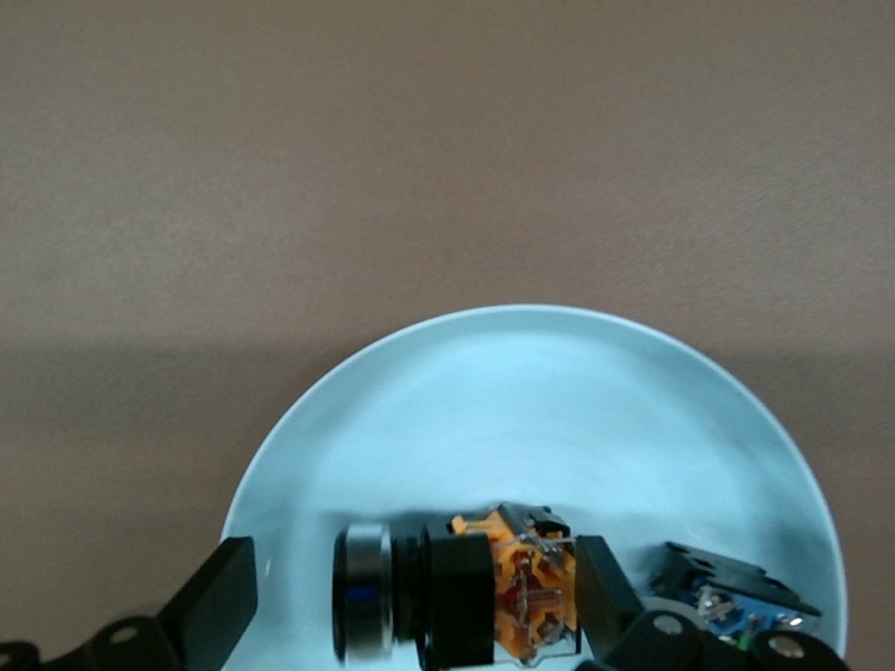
gripper-frame in-plane TCP move to the blue plate @ <560, 406> (cm; positive means right and up): [4.5, 4.1]
claw alignment to the orange switch @ <539, 590> (cm; use signs: + is right and up): [3.3, -0.1]
forward distance from the gripper tips along the gripper's axis to the blue plate @ <560, 406> (cm): 1.1
